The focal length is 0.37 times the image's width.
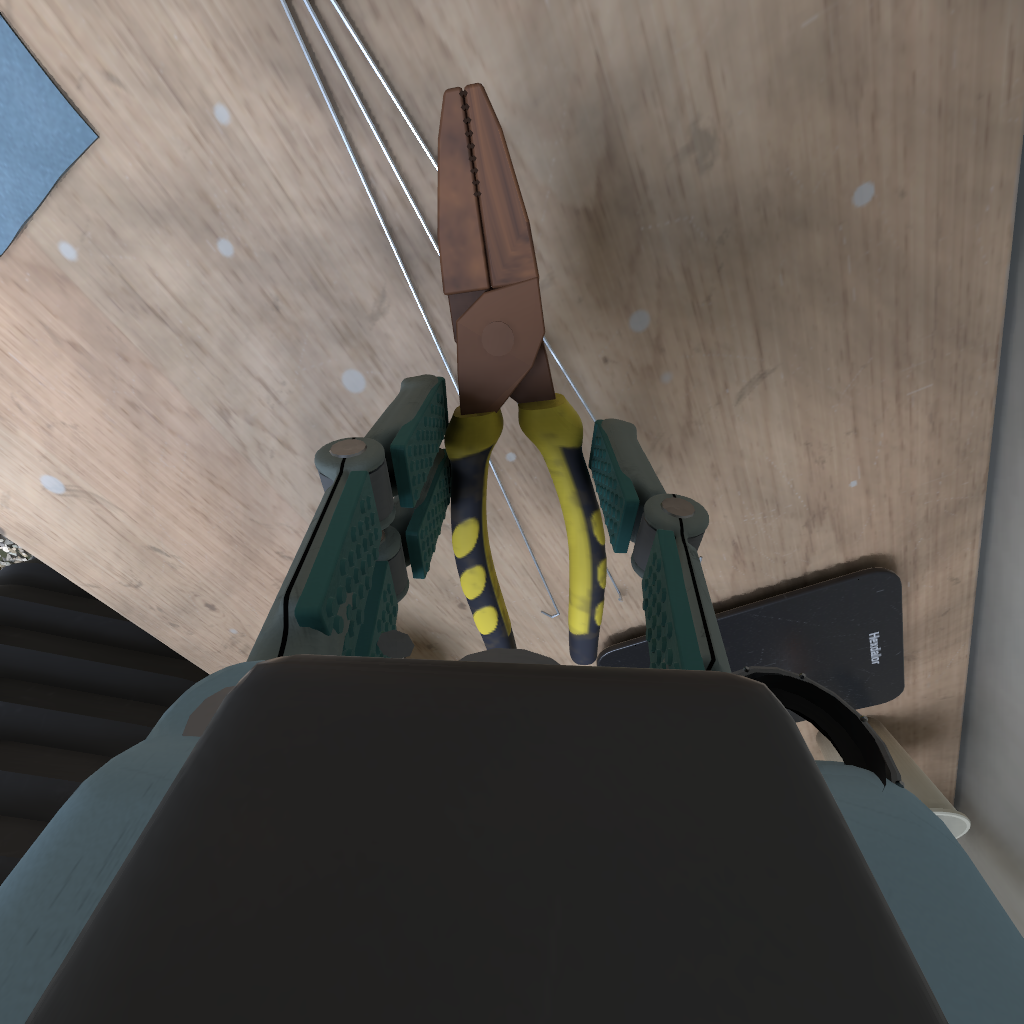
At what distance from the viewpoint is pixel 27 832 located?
331 mm

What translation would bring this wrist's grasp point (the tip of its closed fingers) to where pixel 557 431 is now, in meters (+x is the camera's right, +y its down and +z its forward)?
(0.012, -0.010, -0.003)

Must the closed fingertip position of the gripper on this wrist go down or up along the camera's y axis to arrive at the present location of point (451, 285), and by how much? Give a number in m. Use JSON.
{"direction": "up", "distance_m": 0.046}

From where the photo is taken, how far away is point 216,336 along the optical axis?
8.72 inches

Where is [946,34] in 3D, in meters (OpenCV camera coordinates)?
(0.162, -0.178, 0.154)

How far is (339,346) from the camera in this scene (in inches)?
8.76

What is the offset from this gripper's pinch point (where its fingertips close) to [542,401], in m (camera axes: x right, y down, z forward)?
(0.007, -0.020, -0.001)

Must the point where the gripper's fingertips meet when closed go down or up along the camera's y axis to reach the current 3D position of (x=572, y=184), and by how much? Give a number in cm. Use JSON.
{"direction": "up", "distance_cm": 12.9}

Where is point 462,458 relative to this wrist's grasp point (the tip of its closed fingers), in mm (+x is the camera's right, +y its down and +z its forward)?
(-19, -3, 4)

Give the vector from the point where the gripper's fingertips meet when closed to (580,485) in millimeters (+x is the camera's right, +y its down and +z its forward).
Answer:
(21, 6, 8)

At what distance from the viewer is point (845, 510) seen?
27.1 centimetres

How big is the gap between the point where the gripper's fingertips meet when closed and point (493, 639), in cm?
9.0

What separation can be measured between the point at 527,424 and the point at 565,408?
0.013m

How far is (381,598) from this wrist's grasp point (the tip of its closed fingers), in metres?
0.060

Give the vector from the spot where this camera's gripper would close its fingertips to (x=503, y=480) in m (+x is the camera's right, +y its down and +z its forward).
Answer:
(-0.008, -0.006, 0.134)

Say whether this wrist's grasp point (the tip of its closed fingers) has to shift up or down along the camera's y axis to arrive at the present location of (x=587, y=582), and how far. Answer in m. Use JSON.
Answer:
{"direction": "down", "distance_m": 0.042}

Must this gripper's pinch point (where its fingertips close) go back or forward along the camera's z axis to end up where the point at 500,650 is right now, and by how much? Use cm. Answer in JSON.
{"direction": "back", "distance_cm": 10.5}

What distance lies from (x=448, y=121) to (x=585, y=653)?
185mm

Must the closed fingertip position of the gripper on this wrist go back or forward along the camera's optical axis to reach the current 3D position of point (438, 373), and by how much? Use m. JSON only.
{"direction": "forward", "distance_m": 0.097}
